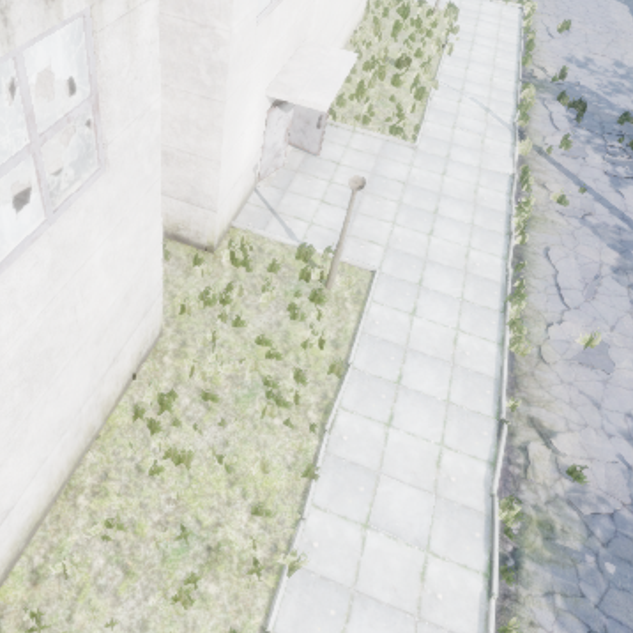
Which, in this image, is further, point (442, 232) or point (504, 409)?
point (442, 232)

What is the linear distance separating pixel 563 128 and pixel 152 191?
55.4 feet

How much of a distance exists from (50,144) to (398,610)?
892 centimetres

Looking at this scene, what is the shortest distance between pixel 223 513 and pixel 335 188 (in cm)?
946

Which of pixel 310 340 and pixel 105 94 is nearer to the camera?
pixel 105 94

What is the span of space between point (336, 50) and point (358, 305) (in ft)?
22.9

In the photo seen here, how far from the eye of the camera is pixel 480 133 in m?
19.0

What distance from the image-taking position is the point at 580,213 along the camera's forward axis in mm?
16870

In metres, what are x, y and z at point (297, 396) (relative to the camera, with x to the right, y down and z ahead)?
(-0.39, 1.45, 10.77)

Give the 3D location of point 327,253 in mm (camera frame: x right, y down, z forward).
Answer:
(230, -1564, 13598)

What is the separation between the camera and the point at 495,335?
518 inches

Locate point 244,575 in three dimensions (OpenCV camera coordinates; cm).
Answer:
(-113, 387, 890)

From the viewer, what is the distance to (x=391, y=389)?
1164 centimetres

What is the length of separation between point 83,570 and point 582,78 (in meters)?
24.8

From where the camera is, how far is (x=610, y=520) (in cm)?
1078

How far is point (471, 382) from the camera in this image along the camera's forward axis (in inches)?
479

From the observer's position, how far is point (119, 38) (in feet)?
19.4

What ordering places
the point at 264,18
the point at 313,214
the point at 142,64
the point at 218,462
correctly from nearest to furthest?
the point at 142,64, the point at 218,462, the point at 264,18, the point at 313,214

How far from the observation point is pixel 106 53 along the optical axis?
19.0 ft

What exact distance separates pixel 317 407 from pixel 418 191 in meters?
7.98

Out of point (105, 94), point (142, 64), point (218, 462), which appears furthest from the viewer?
point (218, 462)

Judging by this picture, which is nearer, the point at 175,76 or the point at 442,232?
the point at 175,76

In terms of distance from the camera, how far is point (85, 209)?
657cm
